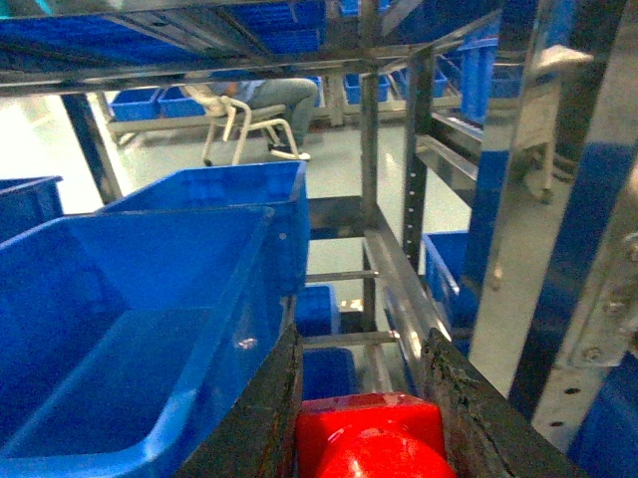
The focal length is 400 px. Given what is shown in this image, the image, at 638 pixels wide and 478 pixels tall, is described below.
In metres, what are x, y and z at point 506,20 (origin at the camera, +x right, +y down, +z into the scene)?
(0.082, -0.102, 0.177)

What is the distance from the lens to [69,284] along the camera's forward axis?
592mm

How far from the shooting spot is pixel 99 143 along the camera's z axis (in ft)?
3.163

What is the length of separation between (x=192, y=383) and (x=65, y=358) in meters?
0.412

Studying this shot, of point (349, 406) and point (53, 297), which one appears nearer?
point (349, 406)

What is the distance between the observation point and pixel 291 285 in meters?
0.644

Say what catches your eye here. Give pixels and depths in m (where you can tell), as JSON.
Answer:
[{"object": "red block", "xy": [367, 438], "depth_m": 0.075}, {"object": "shelf post", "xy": [558, 199]}]

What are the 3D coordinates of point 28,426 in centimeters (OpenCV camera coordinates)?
(-32.0, 19.3, 43.5)

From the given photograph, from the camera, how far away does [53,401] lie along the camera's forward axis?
46.9 centimetres

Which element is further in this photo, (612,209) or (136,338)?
(136,338)

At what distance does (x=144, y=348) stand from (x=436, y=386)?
0.553 meters

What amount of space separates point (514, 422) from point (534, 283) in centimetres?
19.1

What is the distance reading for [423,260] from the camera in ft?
3.743

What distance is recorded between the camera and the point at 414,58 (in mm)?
803

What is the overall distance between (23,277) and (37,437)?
0.200 metres

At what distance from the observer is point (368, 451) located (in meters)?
0.072

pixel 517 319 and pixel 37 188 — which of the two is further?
pixel 37 188

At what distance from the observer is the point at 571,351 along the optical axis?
309mm
